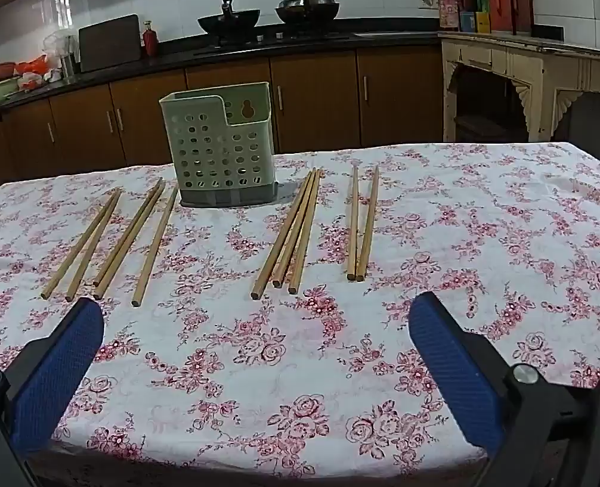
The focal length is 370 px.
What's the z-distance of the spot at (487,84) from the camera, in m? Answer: I'd say 1.464 metres.
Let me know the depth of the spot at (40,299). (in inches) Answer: It's roughly 12.1 inches from the lens.
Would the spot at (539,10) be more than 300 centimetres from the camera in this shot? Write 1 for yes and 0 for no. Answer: 0
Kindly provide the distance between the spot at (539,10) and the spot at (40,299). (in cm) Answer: It's about 240.5 centimetres.
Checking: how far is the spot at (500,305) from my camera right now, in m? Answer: I'd say 0.279 metres.
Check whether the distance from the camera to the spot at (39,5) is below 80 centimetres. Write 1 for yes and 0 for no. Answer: 0
